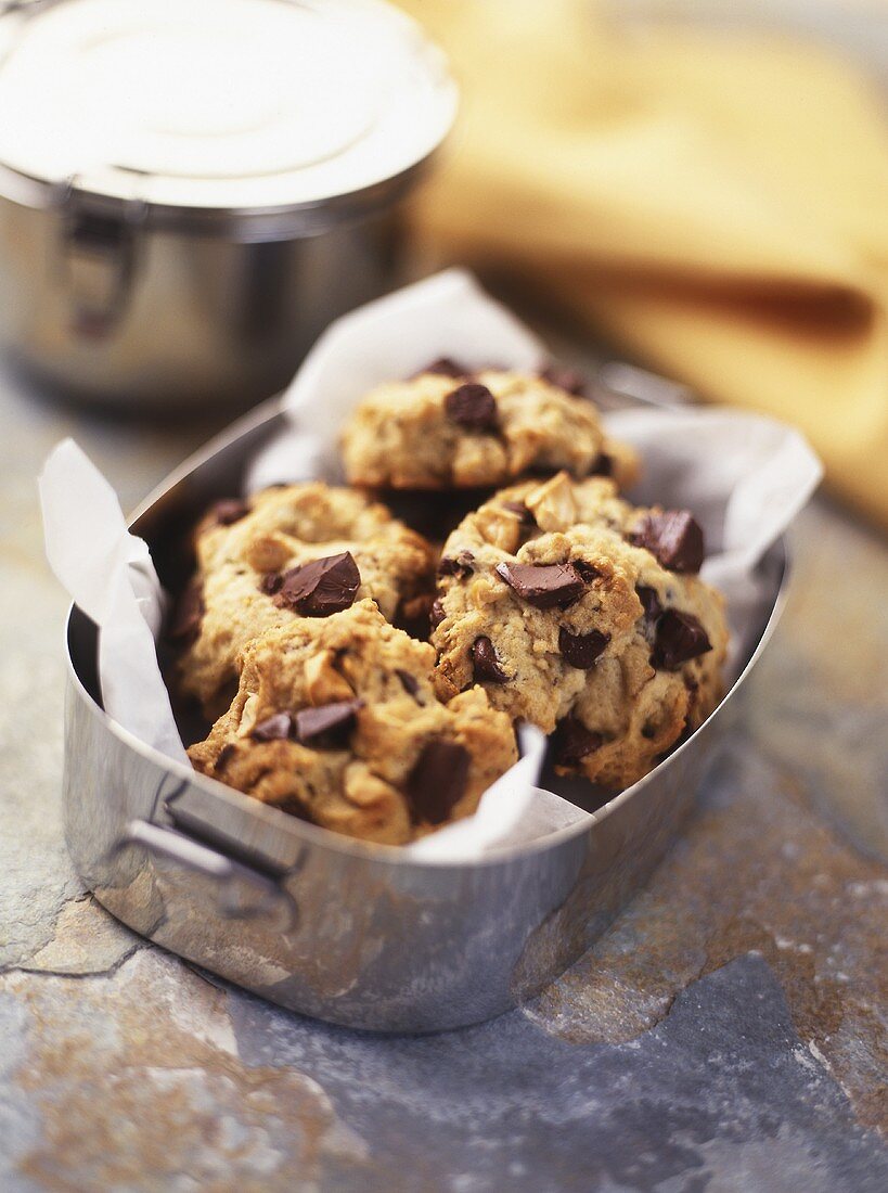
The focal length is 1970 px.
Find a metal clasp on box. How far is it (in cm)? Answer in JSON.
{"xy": [97, 255], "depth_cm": 54.2}
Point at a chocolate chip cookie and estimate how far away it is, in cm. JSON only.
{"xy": [356, 729], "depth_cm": 41.8}
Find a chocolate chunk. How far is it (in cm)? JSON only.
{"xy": [543, 582], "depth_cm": 44.5}
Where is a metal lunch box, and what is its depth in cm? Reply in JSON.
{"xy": [333, 882], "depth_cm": 40.5}
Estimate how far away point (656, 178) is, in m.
0.64
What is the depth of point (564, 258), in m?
0.65
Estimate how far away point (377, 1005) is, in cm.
43.3
